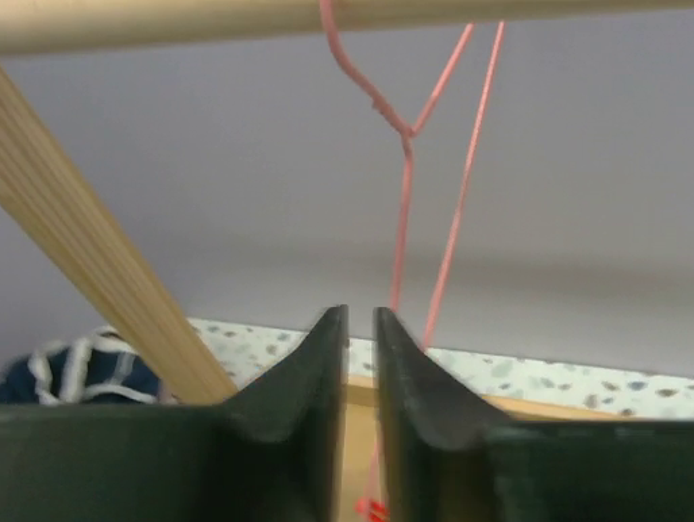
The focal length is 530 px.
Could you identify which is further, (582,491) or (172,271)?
(172,271)

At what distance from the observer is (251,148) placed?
554 mm

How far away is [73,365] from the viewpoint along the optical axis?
597mm

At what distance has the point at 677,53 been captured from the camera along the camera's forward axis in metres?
0.367

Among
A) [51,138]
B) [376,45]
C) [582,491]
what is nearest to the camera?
[582,491]

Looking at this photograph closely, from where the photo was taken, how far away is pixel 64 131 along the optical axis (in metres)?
0.621

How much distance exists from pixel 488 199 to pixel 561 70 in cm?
14.4

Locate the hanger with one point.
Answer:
(405, 152)

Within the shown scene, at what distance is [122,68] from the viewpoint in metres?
0.525

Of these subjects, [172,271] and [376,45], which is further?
[172,271]

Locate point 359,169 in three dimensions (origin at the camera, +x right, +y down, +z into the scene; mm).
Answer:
(13, -91, 533)

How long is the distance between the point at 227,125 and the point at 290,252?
0.608 feet

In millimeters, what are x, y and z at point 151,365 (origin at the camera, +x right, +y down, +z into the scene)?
(-158, 85, 436)

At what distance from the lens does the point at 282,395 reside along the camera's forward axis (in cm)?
8.4

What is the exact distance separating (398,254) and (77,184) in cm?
35.4

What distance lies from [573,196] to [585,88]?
110 mm

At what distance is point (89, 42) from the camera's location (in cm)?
21.9

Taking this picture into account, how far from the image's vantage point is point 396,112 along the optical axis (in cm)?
46.3
